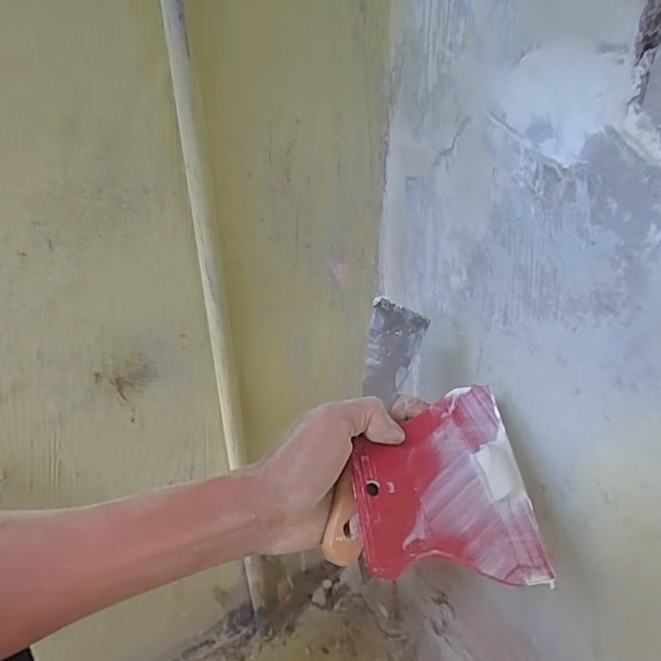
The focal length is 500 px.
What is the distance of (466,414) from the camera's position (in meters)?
0.341

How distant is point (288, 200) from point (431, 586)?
463mm

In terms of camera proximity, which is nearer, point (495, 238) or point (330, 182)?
point (495, 238)

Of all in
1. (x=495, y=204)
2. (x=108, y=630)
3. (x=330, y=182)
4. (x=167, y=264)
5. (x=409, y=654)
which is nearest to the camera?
(x=495, y=204)

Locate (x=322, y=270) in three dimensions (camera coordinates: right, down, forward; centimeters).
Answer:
(-0.7, -5.2, 43.5)

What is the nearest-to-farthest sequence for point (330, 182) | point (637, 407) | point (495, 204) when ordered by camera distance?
point (637, 407) < point (495, 204) < point (330, 182)

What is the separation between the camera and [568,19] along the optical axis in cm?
25.7

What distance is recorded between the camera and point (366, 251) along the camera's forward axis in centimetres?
45.0

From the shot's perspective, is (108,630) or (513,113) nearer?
(513,113)

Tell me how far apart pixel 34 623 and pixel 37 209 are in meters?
0.237

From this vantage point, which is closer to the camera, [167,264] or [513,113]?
[513,113]

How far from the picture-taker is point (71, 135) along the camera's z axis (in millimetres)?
303

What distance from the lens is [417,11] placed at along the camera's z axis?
1.112 feet

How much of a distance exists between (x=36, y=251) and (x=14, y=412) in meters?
0.123

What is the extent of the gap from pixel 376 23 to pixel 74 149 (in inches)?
8.96

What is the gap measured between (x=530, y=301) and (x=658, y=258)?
0.283 ft

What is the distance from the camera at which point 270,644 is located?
603mm

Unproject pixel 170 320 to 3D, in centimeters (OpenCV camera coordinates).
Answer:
(-12.5, -0.8, 38.8)

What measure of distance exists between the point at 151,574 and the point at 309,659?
40.7cm

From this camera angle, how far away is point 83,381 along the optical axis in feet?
1.230

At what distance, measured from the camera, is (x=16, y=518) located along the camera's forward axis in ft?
0.885

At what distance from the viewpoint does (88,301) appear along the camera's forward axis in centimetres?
35.3

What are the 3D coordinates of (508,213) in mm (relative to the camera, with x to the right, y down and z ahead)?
(115, -76, 321)
